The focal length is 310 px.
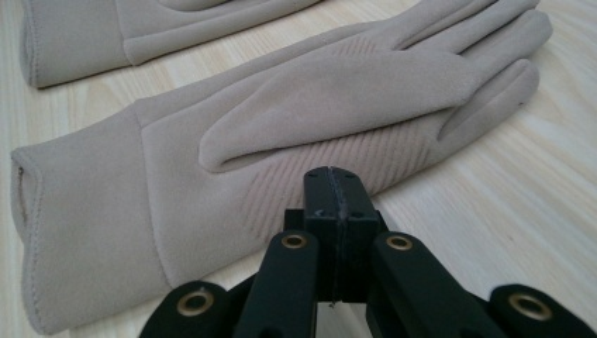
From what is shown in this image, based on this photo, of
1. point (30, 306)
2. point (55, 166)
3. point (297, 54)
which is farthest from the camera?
point (297, 54)

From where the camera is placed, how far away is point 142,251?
0.344 feet

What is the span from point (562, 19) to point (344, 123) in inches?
5.15

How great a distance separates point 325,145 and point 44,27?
0.195m

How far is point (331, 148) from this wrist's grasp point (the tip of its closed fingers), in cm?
1.5

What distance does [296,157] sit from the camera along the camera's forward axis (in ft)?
0.379

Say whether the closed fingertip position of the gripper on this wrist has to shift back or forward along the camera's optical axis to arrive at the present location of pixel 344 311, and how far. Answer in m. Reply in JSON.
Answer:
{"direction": "back", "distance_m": 0.019}

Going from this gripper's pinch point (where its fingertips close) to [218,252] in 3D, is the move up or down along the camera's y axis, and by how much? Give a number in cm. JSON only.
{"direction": "down", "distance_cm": 2.2}

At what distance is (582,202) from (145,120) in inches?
6.95

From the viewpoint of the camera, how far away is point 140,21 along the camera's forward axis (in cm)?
18.1

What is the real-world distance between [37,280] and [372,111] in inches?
5.12

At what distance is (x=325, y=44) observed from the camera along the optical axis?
0.148 metres

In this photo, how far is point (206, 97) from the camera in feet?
0.469

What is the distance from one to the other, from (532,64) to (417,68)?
0.057 m

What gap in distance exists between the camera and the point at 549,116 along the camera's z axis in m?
0.126

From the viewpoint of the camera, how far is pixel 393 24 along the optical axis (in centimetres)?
14.7

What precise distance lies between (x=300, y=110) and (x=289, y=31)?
0.069 m

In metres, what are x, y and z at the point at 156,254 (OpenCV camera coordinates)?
(-0.047, 0.029, 0.102)

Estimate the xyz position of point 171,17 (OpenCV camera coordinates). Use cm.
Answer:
(-7.5, -9.0, 18.0)

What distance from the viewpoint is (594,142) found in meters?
0.119

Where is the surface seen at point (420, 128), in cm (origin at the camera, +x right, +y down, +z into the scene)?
(4.8, -1.6, 11.9)

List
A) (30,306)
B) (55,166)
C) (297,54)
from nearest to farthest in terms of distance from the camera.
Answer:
(30,306), (55,166), (297,54)

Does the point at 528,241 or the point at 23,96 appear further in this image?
the point at 23,96

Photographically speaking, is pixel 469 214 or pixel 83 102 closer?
pixel 469 214

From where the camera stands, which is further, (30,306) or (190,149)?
(190,149)

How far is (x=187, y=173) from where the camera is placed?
0.118 m

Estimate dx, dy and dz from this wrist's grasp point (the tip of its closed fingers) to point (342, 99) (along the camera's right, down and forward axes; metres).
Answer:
(0.009, -0.035, 0.011)
